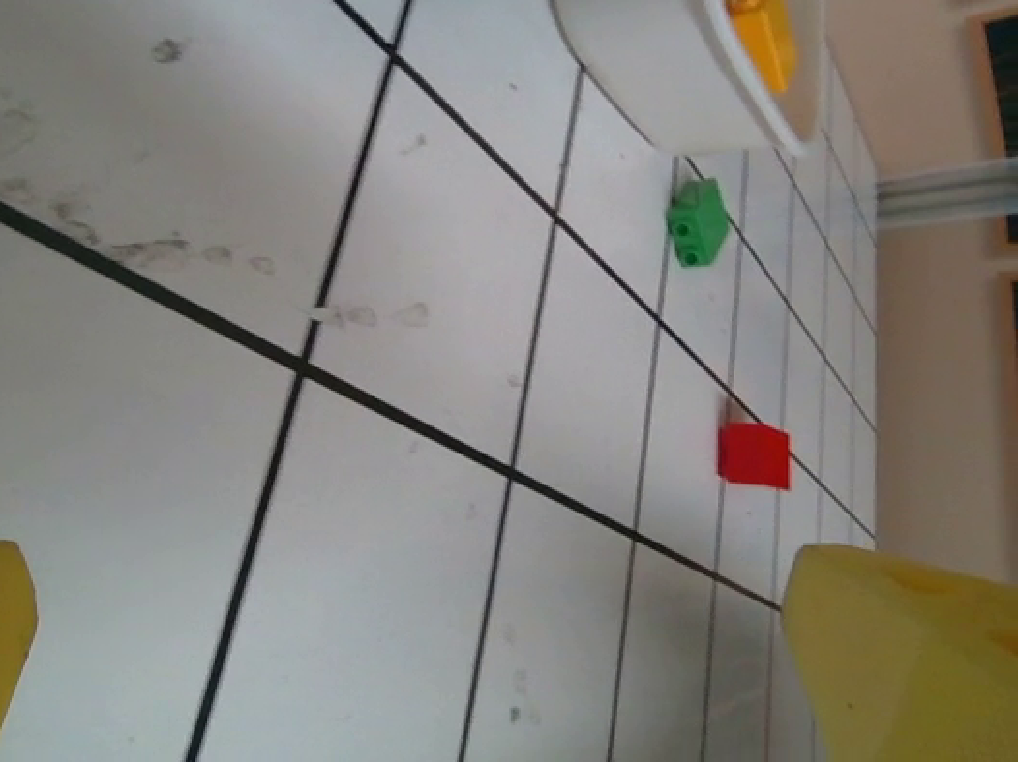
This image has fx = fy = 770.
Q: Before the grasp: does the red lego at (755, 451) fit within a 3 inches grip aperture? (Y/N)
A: Y
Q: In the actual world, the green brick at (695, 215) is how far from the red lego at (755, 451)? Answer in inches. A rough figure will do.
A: 5 inches
